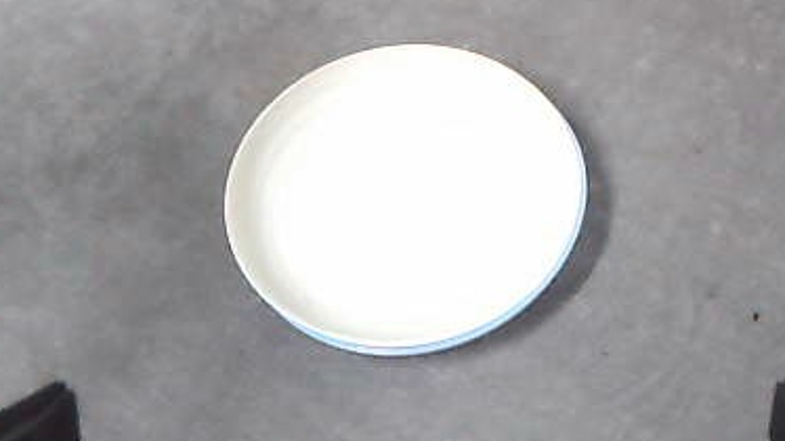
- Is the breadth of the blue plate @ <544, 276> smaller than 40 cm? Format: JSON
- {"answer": true}
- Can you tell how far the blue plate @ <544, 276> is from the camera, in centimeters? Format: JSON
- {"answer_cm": 49.8}
